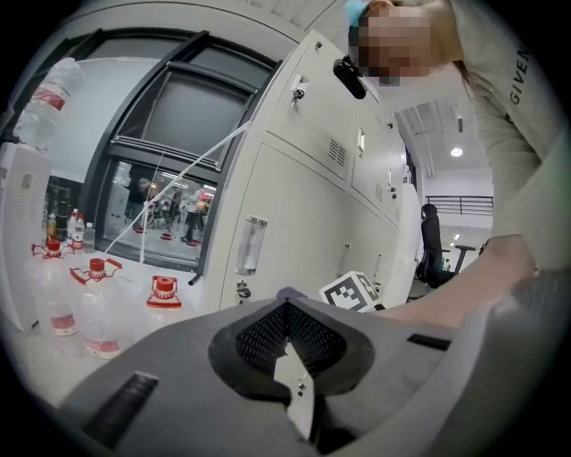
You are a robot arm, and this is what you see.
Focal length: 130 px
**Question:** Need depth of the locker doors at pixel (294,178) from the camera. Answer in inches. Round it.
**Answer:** The locker doors at pixel (294,178) sits about 11 inches away.

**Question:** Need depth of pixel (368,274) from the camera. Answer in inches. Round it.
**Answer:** Pixel (368,274) sits about 20 inches away.

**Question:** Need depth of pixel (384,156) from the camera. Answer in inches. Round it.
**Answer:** Pixel (384,156) sits about 21 inches away.

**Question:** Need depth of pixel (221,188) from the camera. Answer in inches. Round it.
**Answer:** Pixel (221,188) sits about 33 inches away.

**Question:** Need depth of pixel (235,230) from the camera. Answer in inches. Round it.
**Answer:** Pixel (235,230) sits about 9 inches away.

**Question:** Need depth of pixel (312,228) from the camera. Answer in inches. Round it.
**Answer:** Pixel (312,228) sits about 12 inches away.

